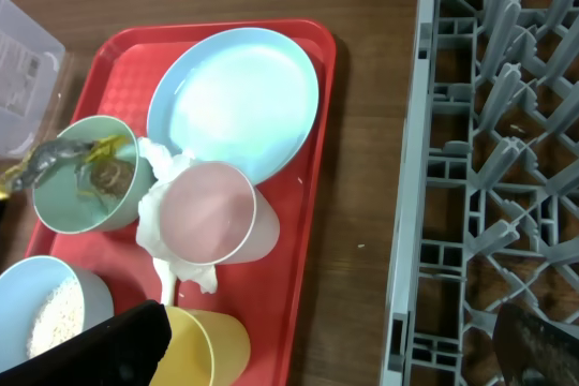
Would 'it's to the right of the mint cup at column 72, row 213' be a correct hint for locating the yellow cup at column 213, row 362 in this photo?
yes
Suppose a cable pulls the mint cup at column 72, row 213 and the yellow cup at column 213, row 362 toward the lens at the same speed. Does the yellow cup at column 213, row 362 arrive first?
yes
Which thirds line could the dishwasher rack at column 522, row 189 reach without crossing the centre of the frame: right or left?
right
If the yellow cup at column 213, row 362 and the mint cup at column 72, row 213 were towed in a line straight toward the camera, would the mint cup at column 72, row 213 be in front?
no
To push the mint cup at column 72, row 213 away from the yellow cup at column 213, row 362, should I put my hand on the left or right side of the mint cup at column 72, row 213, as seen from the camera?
right
